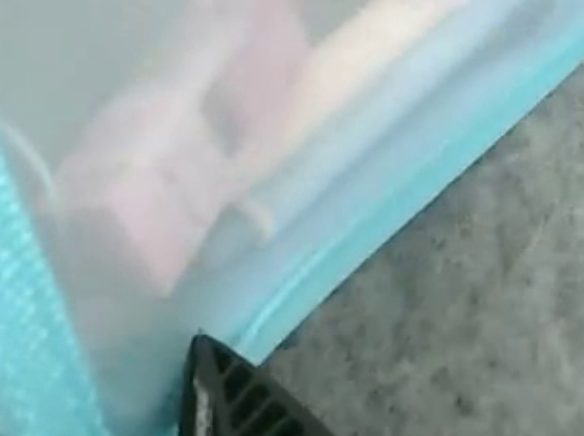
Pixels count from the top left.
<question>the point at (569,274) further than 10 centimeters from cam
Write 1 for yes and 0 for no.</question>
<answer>1</answer>
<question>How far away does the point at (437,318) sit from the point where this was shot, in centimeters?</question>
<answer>21.3</answer>
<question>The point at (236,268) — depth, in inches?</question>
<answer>6.9</answer>
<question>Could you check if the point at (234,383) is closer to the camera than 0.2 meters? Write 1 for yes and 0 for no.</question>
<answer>1</answer>
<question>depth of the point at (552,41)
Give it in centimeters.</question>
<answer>21.8</answer>
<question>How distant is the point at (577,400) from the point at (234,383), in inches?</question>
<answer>5.2</answer>
